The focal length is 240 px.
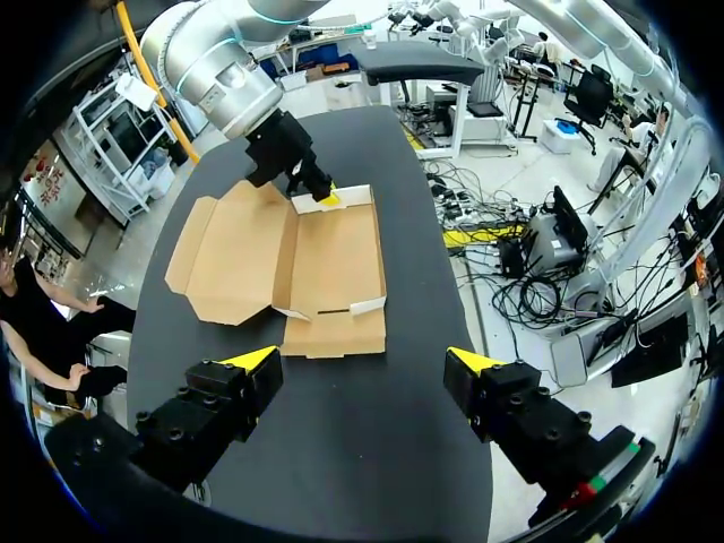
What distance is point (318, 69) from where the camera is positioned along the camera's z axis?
2.919m

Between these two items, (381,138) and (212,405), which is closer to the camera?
(212,405)

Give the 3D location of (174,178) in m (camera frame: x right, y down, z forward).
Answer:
(-2.423, -1.117, 2.199)

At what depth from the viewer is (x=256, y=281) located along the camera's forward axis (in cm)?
30.4

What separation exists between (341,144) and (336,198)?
8.72 inches

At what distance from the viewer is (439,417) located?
0.771 ft

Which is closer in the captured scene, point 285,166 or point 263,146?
point 263,146

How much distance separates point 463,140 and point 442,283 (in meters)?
1.683

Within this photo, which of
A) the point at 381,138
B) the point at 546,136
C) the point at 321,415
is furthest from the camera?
the point at 546,136

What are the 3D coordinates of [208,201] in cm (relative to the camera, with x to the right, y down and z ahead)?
(-27.2, -11.1, 34.5)

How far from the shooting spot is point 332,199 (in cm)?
38.7

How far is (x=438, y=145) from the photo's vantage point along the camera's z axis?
157.8 centimetres

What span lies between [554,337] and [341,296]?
1.039 meters

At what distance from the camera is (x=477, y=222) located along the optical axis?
124.1cm

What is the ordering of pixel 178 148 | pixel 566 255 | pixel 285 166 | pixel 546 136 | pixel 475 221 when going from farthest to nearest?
pixel 178 148
pixel 546 136
pixel 475 221
pixel 566 255
pixel 285 166

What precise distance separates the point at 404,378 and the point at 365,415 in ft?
0.219

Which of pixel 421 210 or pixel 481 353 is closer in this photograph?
pixel 421 210

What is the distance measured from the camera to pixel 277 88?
0.744 ft

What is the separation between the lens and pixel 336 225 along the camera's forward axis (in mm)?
391

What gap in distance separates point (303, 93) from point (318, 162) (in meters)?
3.282

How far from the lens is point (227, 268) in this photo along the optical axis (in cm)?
30.3

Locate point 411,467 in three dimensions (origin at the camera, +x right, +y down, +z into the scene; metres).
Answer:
(0.057, 0.244, 0.206)

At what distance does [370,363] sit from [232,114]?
34.7 cm
